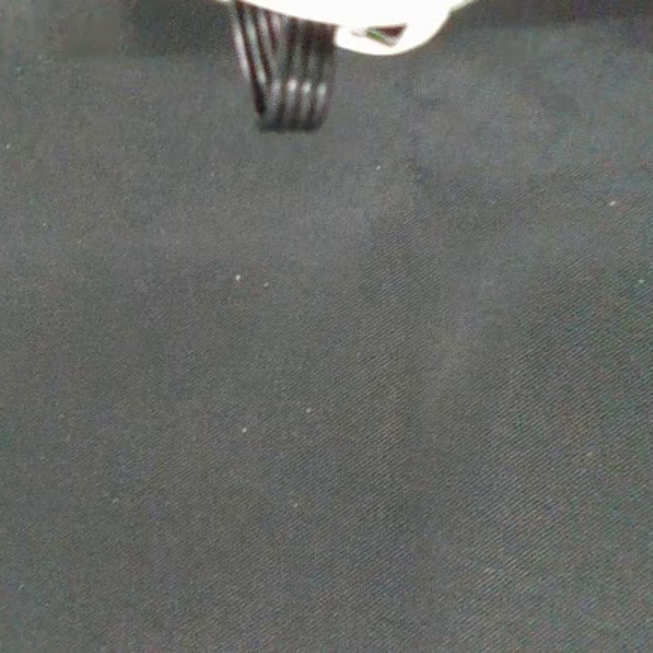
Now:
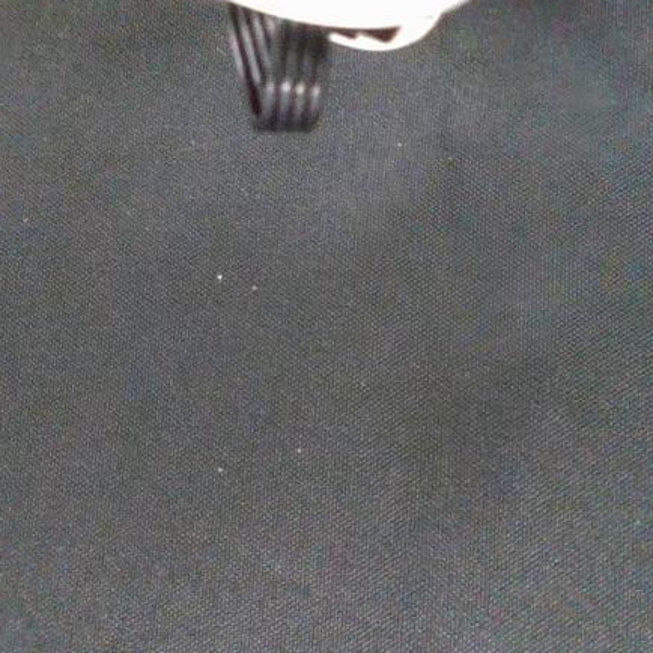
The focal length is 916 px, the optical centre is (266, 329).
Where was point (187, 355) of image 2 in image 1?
[223, 333]
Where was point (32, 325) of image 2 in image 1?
[95, 315]
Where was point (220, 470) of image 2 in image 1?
[253, 423]
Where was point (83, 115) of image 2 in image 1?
[132, 149]
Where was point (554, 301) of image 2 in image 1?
[521, 275]
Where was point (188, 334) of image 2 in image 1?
[223, 316]
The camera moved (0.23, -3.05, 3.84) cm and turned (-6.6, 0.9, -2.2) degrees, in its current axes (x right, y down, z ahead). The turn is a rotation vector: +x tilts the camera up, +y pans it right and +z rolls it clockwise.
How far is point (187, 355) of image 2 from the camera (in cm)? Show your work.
In image 1: (223, 333)
Lens distortion: small
Corrected for the turn = (223, 333) rotated by (6.6, -0.9, 2.2) degrees = (210, 225)
Shift in y = 225 − 355 = -130 px
Pixels from centre = 225 − 329 = -104 px
Depth = (focal length × move down − pixels from centre × move ahead) / shift = (916 × (-3.05) − (-104) × 3.84) / (-130) = (-2793.8 − (-399.36)) / (-130) = -2394.44 / (-130) = 18.4 cm
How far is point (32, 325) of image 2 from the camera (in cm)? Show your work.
In image 1: (95, 315)
Lens distortion: small
Corrected for the turn = (95, 315) rotated by (6.6, -0.9, 2.2) degrees = (81, 202)
Shift in y = 202 − 325 = -123 px
Pixels from centre = 202 − 329 = -127 px
Depth = (focal length × move down − pixels from centre × move ahead) / shift = (916 × (-3.05) − (-127) × 3.84) / (-123) = (-2793.8 − (-487.68)) / (-123) = -2306.12 / (-123) = 18.7 cm
